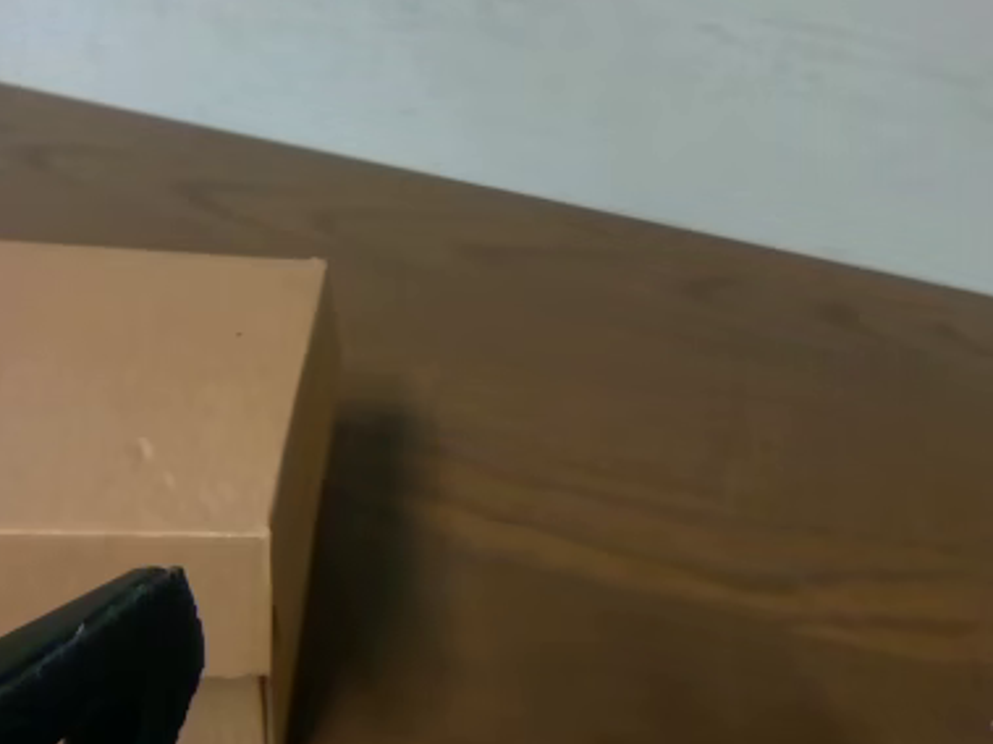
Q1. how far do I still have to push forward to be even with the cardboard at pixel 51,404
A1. 10.6 centimeters ahead.

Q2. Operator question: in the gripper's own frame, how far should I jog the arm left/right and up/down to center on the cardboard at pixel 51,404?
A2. You'd move 13.5 centimeters left and 3.4 centimeters down.

